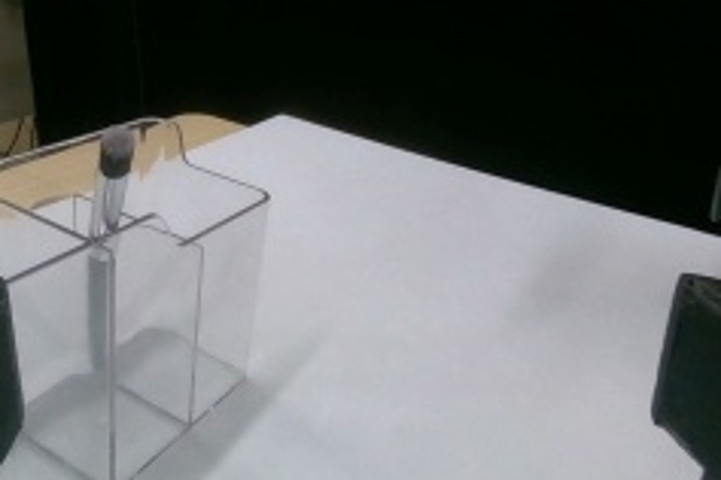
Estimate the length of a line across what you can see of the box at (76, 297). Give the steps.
Physical span ≈ 11.3 cm
Opposite edges: (12, 157), (152, 461)
Span in the image = √((152 − 12)² + (461 − 157)²) = 335 px
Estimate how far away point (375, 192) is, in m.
0.483
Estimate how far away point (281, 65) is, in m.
1.269
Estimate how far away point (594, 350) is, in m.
0.332
